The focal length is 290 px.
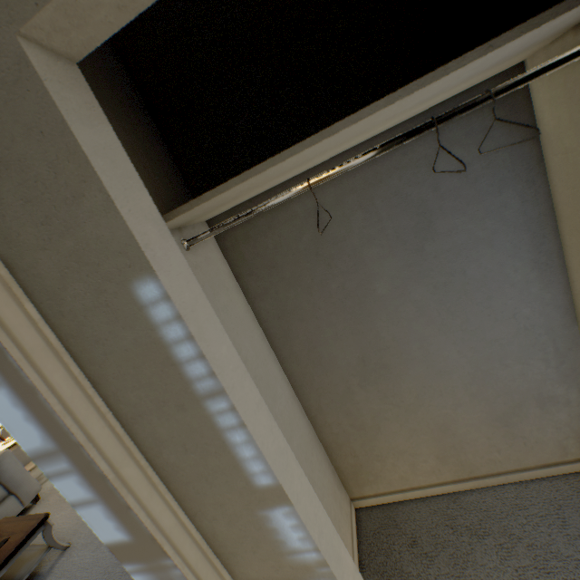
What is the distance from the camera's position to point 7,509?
2.92 meters

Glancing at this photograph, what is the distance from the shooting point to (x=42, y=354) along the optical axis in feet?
1.99

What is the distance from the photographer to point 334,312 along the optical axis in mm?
1301

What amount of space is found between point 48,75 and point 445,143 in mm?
1116

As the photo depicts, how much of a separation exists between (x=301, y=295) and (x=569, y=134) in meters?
1.02

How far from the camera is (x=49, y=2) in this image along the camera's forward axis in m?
0.45

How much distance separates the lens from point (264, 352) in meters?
1.31

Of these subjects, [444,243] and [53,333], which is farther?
[444,243]

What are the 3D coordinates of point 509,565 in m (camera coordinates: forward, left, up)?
(1.20, -0.91, -1.14)

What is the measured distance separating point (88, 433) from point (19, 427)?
15cm

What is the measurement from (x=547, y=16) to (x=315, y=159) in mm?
577

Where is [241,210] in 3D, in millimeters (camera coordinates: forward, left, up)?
(1213, 203, 332)

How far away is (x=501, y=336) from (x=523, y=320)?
0.10 m

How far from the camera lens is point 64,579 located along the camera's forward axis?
6.88 feet

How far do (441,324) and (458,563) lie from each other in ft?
3.46

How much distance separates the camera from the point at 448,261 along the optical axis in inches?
45.7

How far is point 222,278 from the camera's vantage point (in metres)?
1.20

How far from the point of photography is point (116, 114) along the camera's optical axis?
94cm

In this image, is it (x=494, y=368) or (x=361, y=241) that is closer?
(x=361, y=241)

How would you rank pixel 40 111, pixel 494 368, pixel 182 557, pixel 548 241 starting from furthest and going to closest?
pixel 494 368
pixel 548 241
pixel 182 557
pixel 40 111

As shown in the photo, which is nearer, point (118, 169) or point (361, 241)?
point (118, 169)

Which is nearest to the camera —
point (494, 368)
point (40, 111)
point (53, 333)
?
point (40, 111)

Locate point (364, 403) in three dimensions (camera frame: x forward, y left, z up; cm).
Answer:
(144, -37, -56)
